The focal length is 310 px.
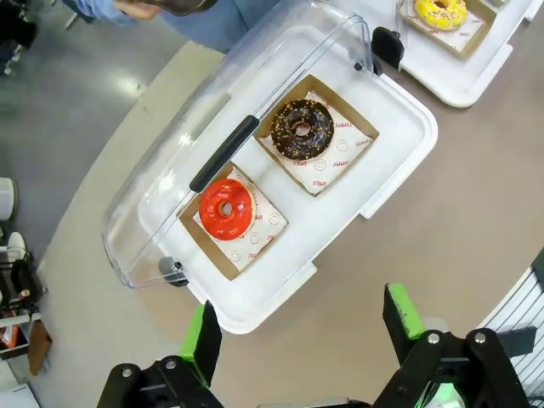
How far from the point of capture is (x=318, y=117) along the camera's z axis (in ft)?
1.409

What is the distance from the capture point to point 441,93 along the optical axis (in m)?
0.413

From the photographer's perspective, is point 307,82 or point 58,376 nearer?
point 307,82

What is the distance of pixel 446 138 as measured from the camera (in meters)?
0.425

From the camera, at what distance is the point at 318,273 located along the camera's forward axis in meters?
0.443

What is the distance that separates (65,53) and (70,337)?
1.902m

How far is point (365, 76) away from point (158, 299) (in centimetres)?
49.2

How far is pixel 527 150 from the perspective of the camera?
1.302 ft

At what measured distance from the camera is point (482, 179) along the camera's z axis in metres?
0.411

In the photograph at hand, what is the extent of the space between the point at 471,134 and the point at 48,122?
2.233 meters

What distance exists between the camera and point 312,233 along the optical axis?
442mm

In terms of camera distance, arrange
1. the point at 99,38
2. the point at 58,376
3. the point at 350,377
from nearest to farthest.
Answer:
the point at 350,377, the point at 58,376, the point at 99,38

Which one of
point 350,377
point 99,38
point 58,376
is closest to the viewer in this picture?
point 350,377

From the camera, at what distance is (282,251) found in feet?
1.462

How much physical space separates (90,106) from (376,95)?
175.6cm

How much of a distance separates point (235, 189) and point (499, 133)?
1.491 ft

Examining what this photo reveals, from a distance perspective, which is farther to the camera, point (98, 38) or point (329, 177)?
point (98, 38)

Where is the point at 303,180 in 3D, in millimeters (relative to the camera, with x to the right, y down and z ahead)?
(56, -44, 448)

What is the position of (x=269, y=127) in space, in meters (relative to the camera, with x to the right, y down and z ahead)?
(0.005, -0.126, 0.457)

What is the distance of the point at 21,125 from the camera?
1.727 m

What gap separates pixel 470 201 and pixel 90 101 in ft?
6.377

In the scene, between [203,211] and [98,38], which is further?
[98,38]

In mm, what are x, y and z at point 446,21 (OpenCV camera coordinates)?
(319, -333, 405)
